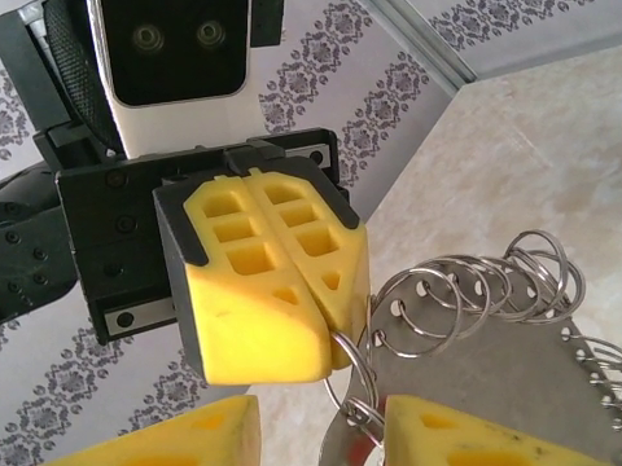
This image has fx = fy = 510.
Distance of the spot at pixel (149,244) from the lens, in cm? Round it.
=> Roughly 17 centimetres
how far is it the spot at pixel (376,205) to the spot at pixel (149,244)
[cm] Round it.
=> Roughly 67 centimetres
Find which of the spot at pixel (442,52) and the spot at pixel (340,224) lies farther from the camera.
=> The spot at pixel (442,52)
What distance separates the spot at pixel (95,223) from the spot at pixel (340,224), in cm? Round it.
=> Roughly 8 centimetres
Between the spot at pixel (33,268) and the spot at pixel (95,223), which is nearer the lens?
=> The spot at pixel (95,223)
